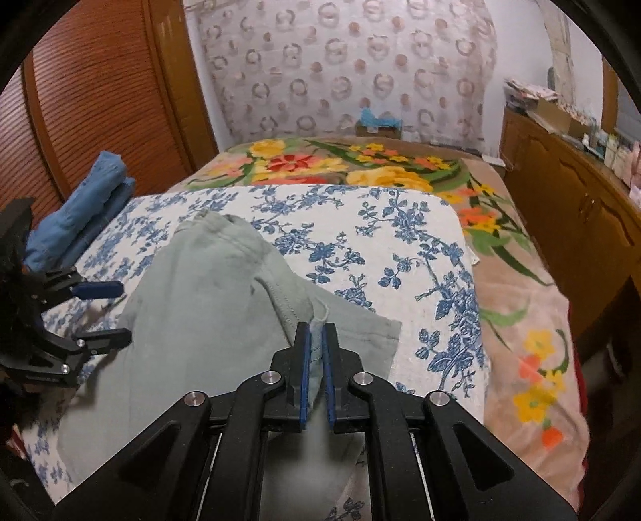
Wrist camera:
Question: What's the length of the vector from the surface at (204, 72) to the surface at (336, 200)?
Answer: about 228 cm

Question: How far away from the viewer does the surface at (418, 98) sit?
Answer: about 136 cm

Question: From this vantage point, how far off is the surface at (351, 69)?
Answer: about 136 cm

